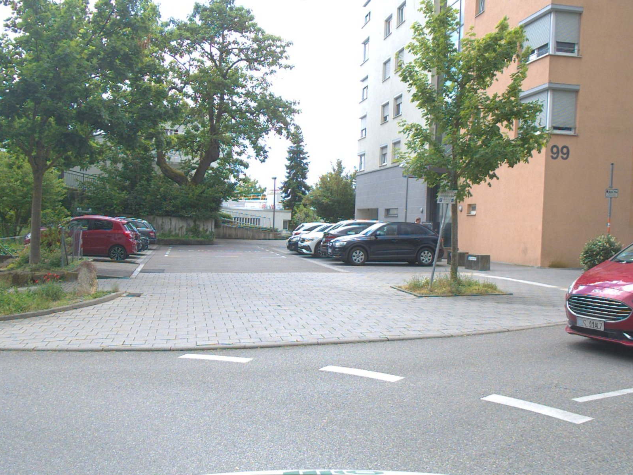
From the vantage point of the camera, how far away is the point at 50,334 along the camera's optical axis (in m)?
9.91

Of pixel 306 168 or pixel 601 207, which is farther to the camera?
pixel 306 168

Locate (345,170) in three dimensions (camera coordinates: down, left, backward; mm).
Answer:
(-5348, -2486, -53845)

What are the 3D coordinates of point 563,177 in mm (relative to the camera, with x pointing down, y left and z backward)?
(-2104, -9122, -23782)

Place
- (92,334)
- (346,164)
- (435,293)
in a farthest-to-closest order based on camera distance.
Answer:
(346,164), (435,293), (92,334)

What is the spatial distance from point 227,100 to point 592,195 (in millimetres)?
23491

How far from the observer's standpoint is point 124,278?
17.2 metres

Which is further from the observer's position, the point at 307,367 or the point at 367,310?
the point at 367,310

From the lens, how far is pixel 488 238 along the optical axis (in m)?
27.8

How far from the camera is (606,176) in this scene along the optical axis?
79.2 feet

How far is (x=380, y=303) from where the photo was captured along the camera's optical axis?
41.6ft

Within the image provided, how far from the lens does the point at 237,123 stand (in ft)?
133

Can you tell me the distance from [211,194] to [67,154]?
23.1 metres

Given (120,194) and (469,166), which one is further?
(120,194)

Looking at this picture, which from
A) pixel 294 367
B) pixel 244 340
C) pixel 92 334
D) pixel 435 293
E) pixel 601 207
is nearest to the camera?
pixel 294 367

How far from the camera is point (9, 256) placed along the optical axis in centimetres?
2036

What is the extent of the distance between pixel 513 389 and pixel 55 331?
7.14 m

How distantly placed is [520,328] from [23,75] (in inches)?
455

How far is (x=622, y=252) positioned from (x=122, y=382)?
22.5 ft

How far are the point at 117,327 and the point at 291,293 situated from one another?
16.2 ft

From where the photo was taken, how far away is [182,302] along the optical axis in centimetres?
1331

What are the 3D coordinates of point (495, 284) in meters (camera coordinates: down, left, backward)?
(1.11, -4.48, -16.12)

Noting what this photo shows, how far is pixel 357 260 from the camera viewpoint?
923 inches
